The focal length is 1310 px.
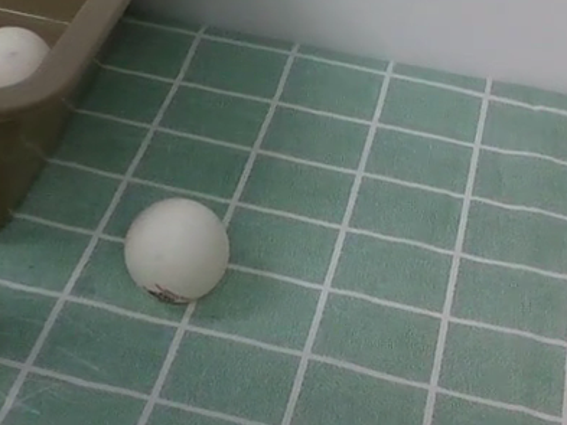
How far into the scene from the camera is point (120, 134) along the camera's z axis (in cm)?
55.6

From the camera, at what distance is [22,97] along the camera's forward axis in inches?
17.65

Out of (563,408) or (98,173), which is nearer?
(563,408)

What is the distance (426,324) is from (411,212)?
0.218ft

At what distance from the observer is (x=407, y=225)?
1.787ft

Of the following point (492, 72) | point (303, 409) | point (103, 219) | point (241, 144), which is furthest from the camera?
point (492, 72)

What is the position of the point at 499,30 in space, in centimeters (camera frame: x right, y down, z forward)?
(10.3, -8.7, 63.4)

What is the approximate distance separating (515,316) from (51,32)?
0.827 ft

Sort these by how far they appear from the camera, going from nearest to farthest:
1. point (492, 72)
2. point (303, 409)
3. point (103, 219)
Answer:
1. point (303, 409)
2. point (103, 219)
3. point (492, 72)

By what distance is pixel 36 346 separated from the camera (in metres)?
0.46

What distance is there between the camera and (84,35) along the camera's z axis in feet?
1.55

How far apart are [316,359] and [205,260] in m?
0.05

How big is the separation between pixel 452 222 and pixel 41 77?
7.45 inches

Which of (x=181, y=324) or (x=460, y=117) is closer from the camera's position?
(x=181, y=324)

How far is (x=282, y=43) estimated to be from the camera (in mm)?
636

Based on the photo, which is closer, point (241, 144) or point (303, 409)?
point (303, 409)

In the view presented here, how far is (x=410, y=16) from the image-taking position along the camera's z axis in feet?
2.10

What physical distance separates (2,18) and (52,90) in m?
0.17

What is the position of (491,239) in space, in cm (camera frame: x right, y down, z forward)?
(8.5, 1.1, 54.8)

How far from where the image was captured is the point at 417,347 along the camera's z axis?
0.49 m

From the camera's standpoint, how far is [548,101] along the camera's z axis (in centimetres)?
63.5

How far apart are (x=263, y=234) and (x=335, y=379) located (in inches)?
3.06

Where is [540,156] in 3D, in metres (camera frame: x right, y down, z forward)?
(0.115, -0.025, 0.598)
